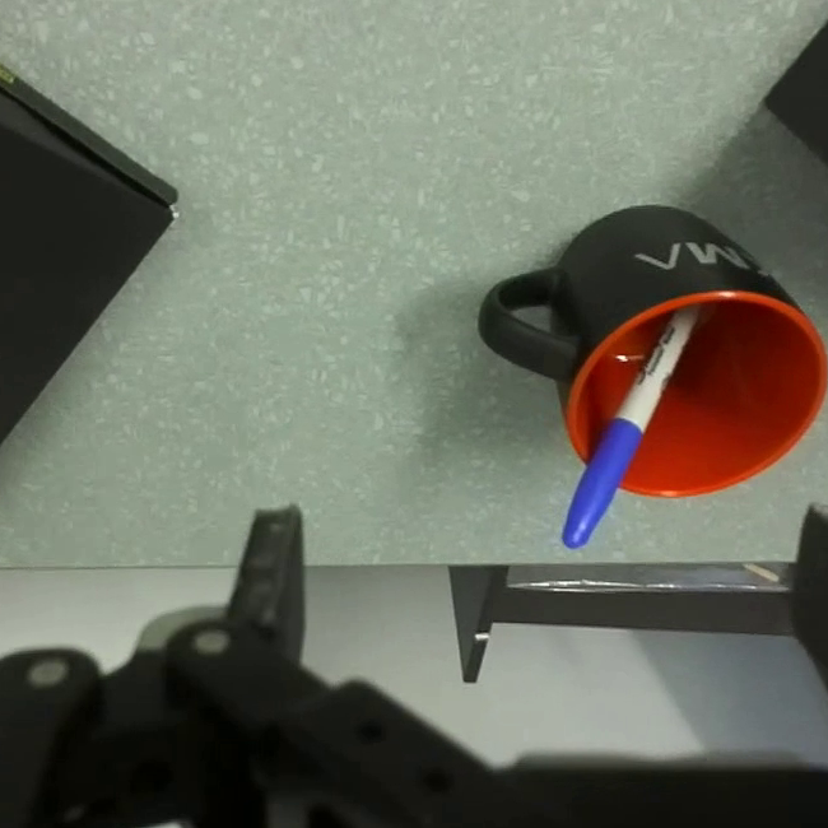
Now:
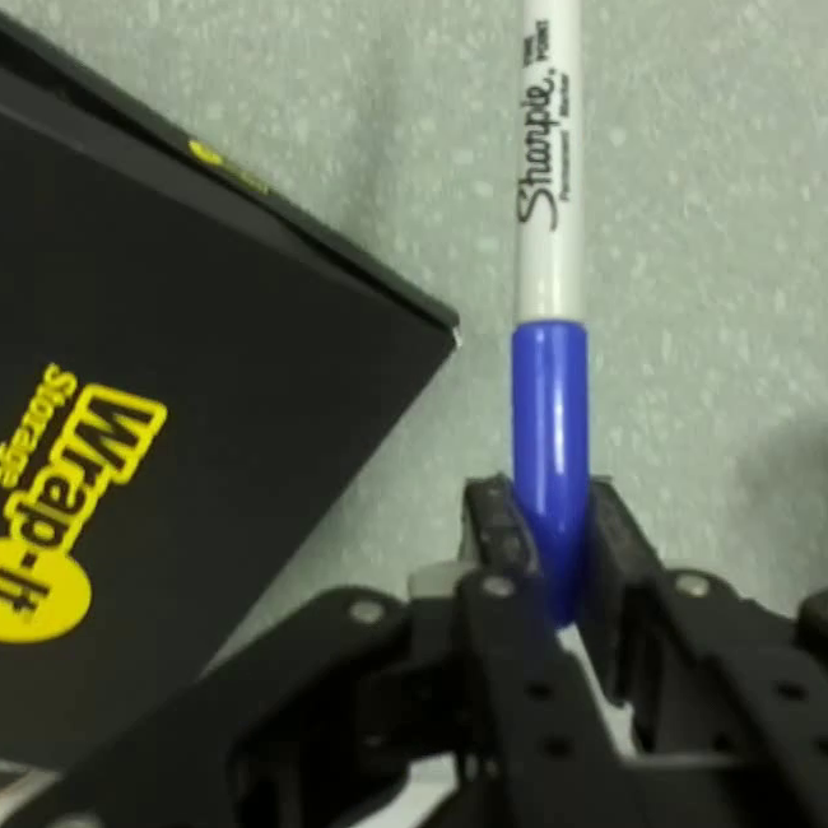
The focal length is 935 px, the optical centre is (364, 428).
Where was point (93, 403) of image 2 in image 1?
out of view
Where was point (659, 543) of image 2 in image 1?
[341, 380]
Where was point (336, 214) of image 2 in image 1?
[74, 103]
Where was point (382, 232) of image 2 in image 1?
[114, 122]
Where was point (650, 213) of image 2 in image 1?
[324, 123]
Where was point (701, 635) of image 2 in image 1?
on the gripper
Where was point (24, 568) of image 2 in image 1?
out of view
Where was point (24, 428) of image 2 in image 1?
out of view
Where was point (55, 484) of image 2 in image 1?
out of view
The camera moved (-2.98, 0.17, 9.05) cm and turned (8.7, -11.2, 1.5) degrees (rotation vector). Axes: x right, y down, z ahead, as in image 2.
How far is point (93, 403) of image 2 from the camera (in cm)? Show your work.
Match in image 1: out of view, so can't triangulate
Depth ≈ 27.7 cm
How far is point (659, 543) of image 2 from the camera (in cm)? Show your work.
Match in image 1: (341, 380)
Lens distortion: small
Corrected for the turn = (341, 380) rotated by (-8.7, 11.2, -1.5) degrees = (527, 521)
Disparity in x = 527 - 659 = -132 px
Pixels from centre = 527 - 364 = 163 px
Depth = (focal length × move right - pixels from centre × move ahead) / disparity = (935 × (-2.98) - 163 × 9.05) / (-132) = (-2786.3 - 1475.15) / (-132) = -4261.45 / (-132) = 32.3 cm
